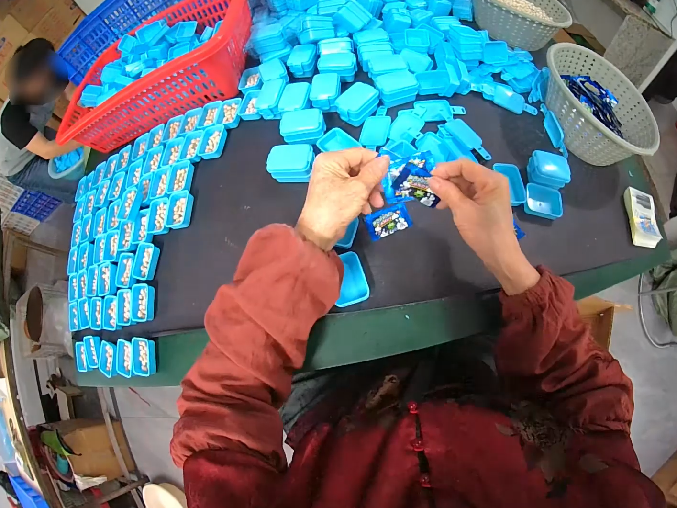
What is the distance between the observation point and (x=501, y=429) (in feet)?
0.655

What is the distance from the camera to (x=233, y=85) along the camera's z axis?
0.439m

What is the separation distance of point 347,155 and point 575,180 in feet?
1.197

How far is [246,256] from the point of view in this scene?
0.293 meters

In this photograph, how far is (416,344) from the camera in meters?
0.320

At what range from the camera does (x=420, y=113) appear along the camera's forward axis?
393mm

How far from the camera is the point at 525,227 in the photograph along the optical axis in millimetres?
332

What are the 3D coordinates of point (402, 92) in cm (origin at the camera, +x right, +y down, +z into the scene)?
(8.9, -23.9, 37.9)

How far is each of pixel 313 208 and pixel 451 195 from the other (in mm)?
127

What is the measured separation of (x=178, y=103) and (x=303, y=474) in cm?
59.5

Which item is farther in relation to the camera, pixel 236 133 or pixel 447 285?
pixel 236 133

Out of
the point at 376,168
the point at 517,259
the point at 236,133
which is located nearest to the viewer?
the point at 517,259

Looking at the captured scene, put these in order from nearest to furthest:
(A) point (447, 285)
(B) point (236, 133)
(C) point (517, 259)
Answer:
(C) point (517, 259)
(A) point (447, 285)
(B) point (236, 133)

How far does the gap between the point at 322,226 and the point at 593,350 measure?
318 mm

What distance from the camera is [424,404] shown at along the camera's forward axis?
253 mm

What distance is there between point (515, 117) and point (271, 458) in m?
0.567

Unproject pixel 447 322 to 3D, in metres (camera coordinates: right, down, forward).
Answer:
(0.126, 0.078, 0.319)

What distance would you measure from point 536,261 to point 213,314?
1.275ft

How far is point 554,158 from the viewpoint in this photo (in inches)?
12.18

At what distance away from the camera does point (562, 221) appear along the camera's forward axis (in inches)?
12.91

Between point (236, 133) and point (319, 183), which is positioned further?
point (236, 133)

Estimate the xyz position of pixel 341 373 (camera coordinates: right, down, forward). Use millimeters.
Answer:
(3, 203, 477)
